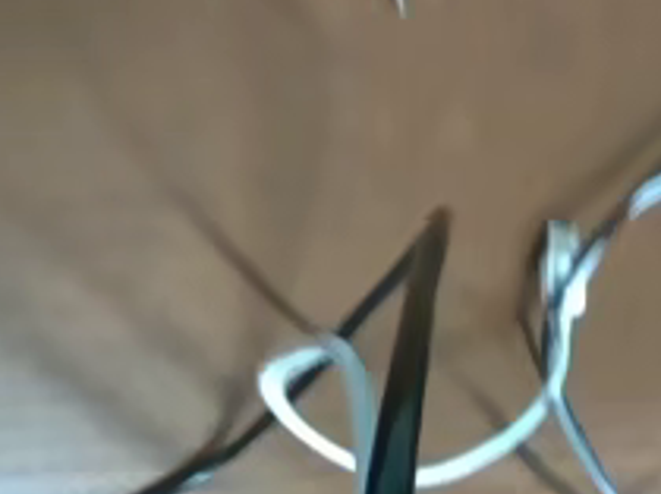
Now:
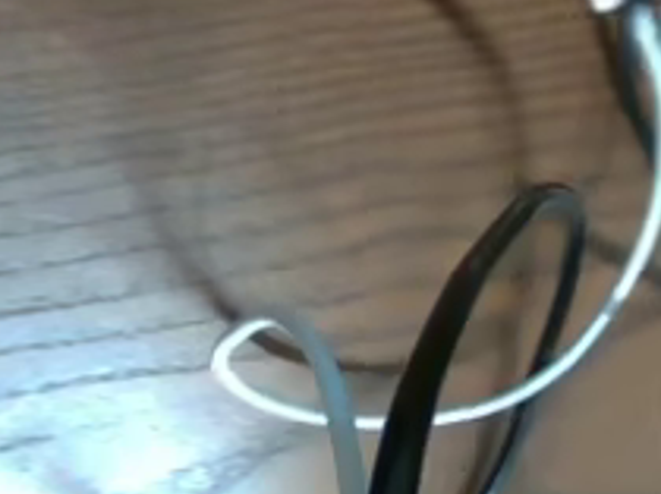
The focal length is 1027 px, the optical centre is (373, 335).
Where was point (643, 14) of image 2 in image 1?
[565, 314]
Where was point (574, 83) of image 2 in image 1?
[519, 356]
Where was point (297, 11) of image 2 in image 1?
[346, 294]
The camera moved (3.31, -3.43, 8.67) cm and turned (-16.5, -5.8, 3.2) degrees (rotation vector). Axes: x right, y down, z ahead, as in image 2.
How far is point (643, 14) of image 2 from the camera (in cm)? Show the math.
In image 1: (565, 314)
Lens distortion: small
With the camera's turn undone = (565, 314) rotated by (16.5, 5.8, -3.2) degrees = (678, -12)
Parallax in x = 678 - 643 = 35 px
Pixels from centre = 678 - 373 = 305 px
Depth = (focal length * move right - pixels from centre * move ahead) / parallax = (1027 * 3.31 - 305 * 8.67) / 35 = (3399.37 - 2644.35) / 35 = 755.02 / 35 = 21.6 cm
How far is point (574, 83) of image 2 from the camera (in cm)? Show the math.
In image 1: (519, 356)
Lens distortion: small
With the camera's turn undone = (519, 356) rotated by (16.5, 5.8, -3.2) degrees = (628, 39)
Parallax in x = 628 - 574 = 54 px
Pixels from centre = 628 - 373 = 255 px
Depth = (focal length * move right - pixels from centre * move ahead) / parallax = (1027 * 3.31 - 255 * 8.67) / 54 = (3399.37 - 2210.85) / 54 = 1188.52 / 54 = 22.0 cm
